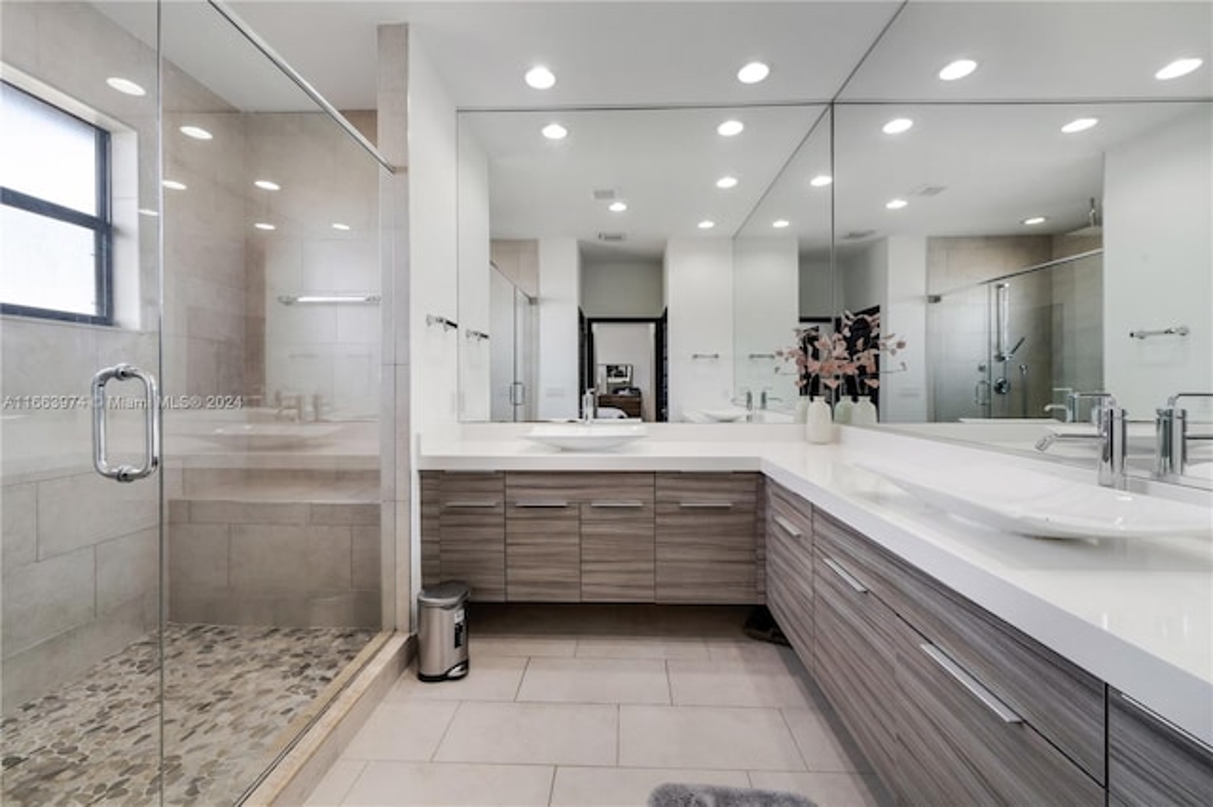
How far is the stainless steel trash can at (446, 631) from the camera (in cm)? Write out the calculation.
Edge pixels: (443, 582), (443, 681)
Physical size: about 38.5 cm
Size in the image = 681 - 582 = 99 px
Focal length: about 500 px
Depth = focal length * physical size / size in the image = 500 * 38.5 / 99 = 194.4 cm
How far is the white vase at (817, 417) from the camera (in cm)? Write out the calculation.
Edge pixels: (818, 396), (818, 444)
Physical size: about 23.9 cm
Size in the image = 444 - 396 = 48 px
Depth = focal length * physical size / size in the image = 500 * 23.9 / 48 = 249.0 cm
